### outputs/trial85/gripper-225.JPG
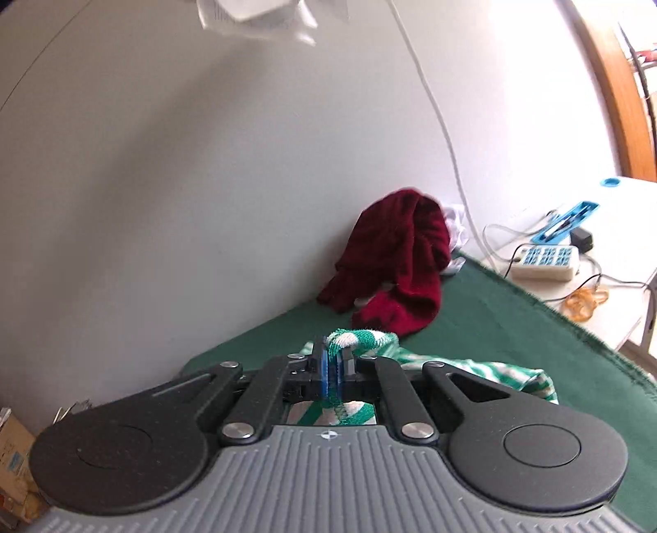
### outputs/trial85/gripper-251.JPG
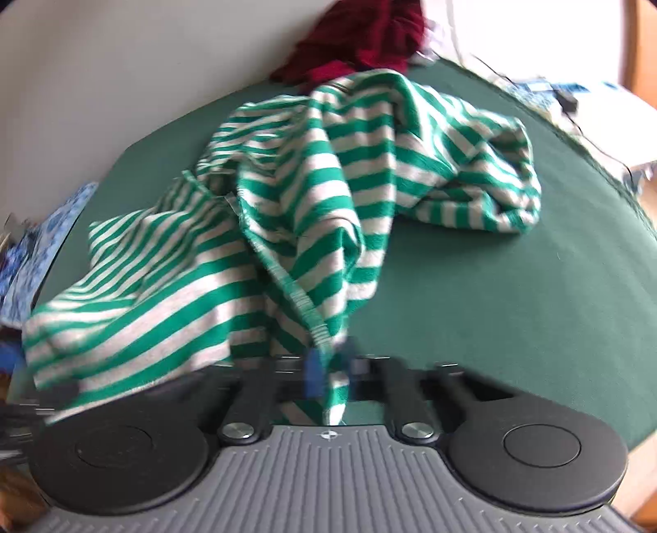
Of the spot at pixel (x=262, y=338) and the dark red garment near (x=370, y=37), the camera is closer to the spot at pixel (x=262, y=338).
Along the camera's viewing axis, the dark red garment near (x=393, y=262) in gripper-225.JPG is 58 cm out.
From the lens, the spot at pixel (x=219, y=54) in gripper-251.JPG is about 53 cm away.
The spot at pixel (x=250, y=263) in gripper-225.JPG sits 74 cm from the camera.
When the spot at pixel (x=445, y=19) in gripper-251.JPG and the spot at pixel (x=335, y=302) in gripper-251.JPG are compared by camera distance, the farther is the spot at pixel (x=445, y=19) in gripper-251.JPG.
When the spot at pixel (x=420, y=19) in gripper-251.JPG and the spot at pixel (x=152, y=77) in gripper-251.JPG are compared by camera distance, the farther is the spot at pixel (x=152, y=77) in gripper-251.JPG.
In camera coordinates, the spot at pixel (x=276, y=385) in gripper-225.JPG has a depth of 8 cm.
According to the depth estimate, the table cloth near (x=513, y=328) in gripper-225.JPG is 33 cm from the camera.
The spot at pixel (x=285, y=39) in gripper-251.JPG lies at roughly 54 cm from the camera.
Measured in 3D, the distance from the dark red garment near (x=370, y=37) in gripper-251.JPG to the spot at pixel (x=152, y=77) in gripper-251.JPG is 50 cm.
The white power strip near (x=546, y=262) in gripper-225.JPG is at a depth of 55 cm.
